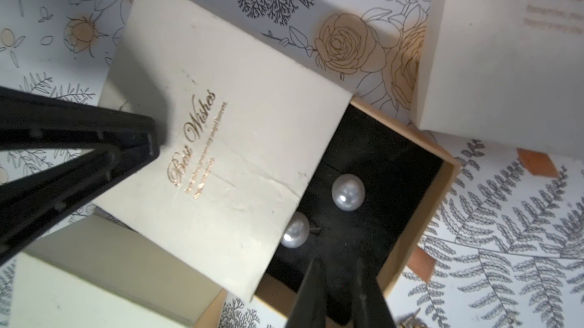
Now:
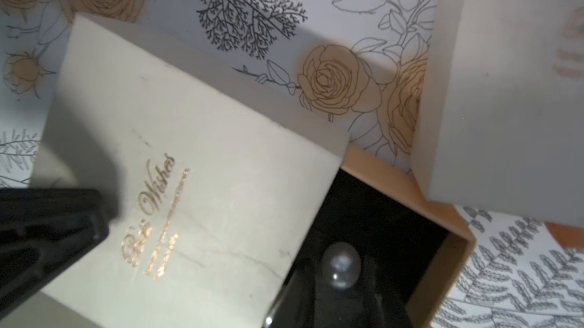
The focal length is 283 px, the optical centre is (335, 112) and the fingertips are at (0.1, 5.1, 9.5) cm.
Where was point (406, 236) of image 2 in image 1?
[405, 171]
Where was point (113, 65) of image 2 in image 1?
[169, 15]
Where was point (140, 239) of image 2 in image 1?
[182, 163]
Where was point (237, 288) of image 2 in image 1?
[262, 205]
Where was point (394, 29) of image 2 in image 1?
[398, 1]
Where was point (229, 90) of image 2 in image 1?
[262, 38]
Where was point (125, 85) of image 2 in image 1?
[178, 32]
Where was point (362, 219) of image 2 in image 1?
[368, 158]
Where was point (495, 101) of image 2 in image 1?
[477, 46]
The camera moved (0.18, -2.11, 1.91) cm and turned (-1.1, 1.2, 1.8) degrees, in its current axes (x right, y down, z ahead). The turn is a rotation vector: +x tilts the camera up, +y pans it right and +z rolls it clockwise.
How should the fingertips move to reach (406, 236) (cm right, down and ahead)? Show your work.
Match in image 1: (405, 171)
Lens distortion: small
Corrected for the turn = (405, 171) rotated by (1.1, -1.2, -1.8) degrees = (400, 163)
Disparity in y = 163 - 236 = -73 px
Pixels from centre = 163 - 112 = 51 px
Depth = (focal length * move down - pixels from centre * move ahead) / disparity = (283 * (-2.11) - 51 * 1.91) / (-73) = (-597.13 - 97.41) / (-73) = -694.54 / (-73) = 9.5 cm
Right of the camera ≈ 2.4 cm
Down from the camera ≈ 3.9 cm
From the fingertips = (right, down, depth) - fingertips = (2.4, 3.9, 9.5) - (0.1, 5.1, 9.5) = (2.3, -1.2, 0.0) cm
Would closing now pinch that exact spot? maybe
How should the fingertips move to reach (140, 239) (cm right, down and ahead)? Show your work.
Match in image 1: (182, 163)
Lens distortion: small
Corrected for the turn = (182, 163) rotated by (1.1, -1.2, -1.8) degrees = (176, 163)
Disparity in y = 163 - 239 = -76 px
Pixels from centre = 163 - 112 = 51 px
Depth = (focal length * move down - pixels from centre * move ahead) / disparity = (283 * (-2.11) - 51 * 1.91) / (-76) = (-597.13 - 97.41) / (-76) = -694.54 / (-76) = 9.1 cm
Right of the camera ≈ -6.4 cm
Down from the camera ≈ 3.8 cm
From the fingertips = (right, down, depth) - fingertips = (-6.4, 3.8, 9.1) - (0.1, 5.1, 9.5) = (-6.5, -1.3, -0.4) cm
Would closing now pinch that exact spot? no
